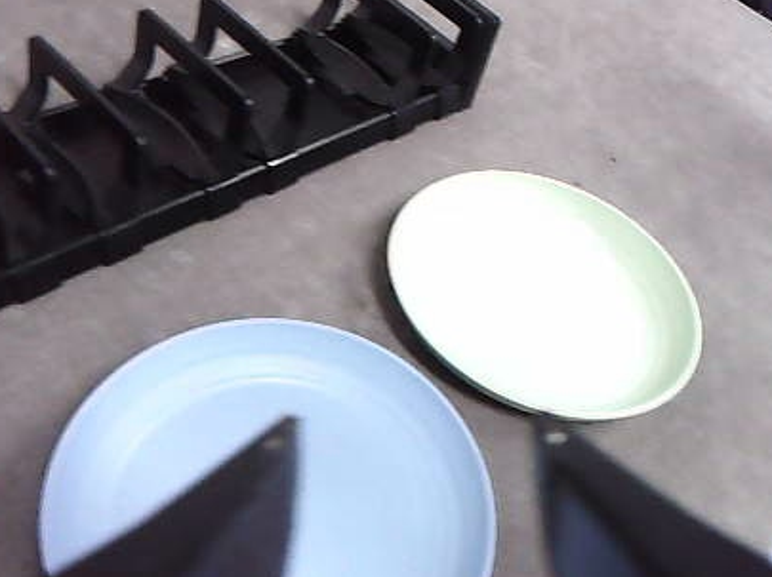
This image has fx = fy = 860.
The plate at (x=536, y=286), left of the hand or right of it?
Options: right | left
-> right
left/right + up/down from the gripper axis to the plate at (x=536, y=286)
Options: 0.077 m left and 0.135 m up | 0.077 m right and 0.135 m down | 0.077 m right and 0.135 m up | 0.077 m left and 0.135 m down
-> 0.077 m right and 0.135 m down
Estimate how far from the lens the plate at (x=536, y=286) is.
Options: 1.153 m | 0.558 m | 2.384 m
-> 0.558 m
